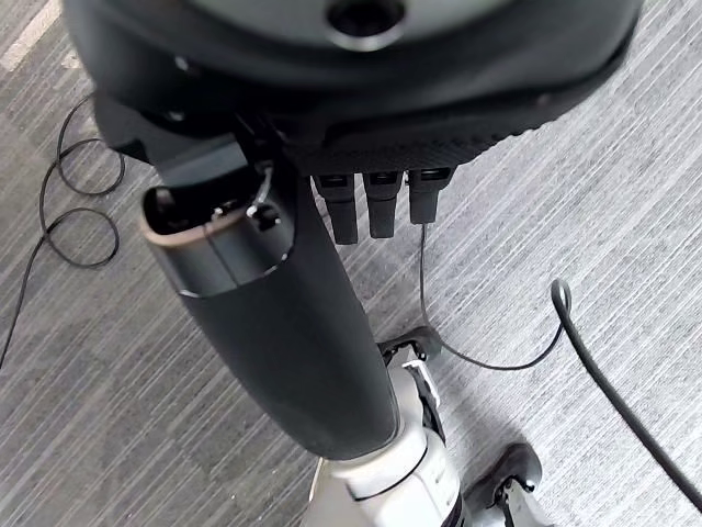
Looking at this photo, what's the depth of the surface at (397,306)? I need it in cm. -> 59.0 centimetres
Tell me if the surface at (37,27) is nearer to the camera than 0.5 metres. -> no
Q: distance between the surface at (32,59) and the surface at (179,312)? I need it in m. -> 0.622 metres
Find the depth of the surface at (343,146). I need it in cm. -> 6.8 centimetres
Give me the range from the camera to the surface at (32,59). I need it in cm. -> 67.2 centimetres
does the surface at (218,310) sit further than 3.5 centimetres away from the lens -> yes
